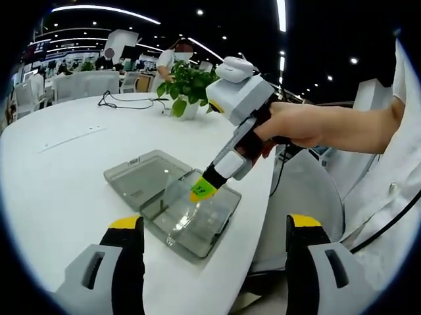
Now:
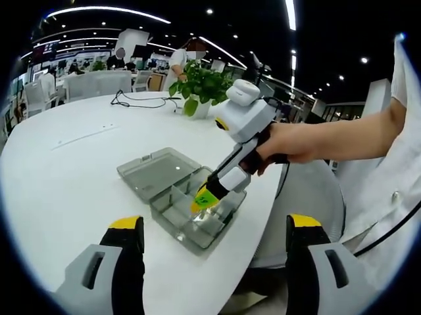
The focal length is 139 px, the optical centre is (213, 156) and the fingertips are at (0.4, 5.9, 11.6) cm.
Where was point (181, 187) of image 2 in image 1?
[172, 191]
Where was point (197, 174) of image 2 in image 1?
[188, 178]
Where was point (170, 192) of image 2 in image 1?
[161, 197]
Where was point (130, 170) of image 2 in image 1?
[117, 175]
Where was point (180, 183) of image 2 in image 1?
[171, 187]
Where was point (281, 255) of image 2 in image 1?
[280, 257]
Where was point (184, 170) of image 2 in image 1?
[174, 174]
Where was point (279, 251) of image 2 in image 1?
[277, 254]
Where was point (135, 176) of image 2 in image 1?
[123, 181]
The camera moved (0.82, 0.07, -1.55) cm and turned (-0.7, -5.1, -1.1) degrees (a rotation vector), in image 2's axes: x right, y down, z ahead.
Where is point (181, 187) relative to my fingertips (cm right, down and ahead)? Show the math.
Same point in image 1: (172, 191)
Lens distortion: small
Without the rotation = (172, 191) rotated by (0.7, 5.1, 1.1) degrees = (185, 188)
Shift in x = 185 − 181 = 4 px, too small to triangulate
Estimated depth ≈ 26.8 cm
Right of the camera ≈ -6.4 cm
Down from the camera ≈ 6.1 cm
Offset = (right, down, depth) − fingertips = (-6.4, 6.1, 26.8) − (0.4, 5.9, 11.6) = (-6.8, 0.2, 15.2) cm
Between the fingers? no
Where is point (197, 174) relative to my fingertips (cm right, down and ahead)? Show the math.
Same point in image 1: (188, 178)
Lens distortion: small
Without the rotation = (188, 178) rotated by (0.7, 5.1, 1.1) degrees = (200, 176)
Shift in x = 200 − 197 = 3 px, too small to triangulate
Estimated depth ≈ 30.1 cm
Right of the camera ≈ -3.6 cm
Down from the camera ≈ 4.0 cm
Offset = (right, down, depth) − fingertips = (-3.6, 4.0, 30.1) − (0.4, 5.9, 11.6) = (-4.0, -1.9, 18.5) cm
Between the fingers? no
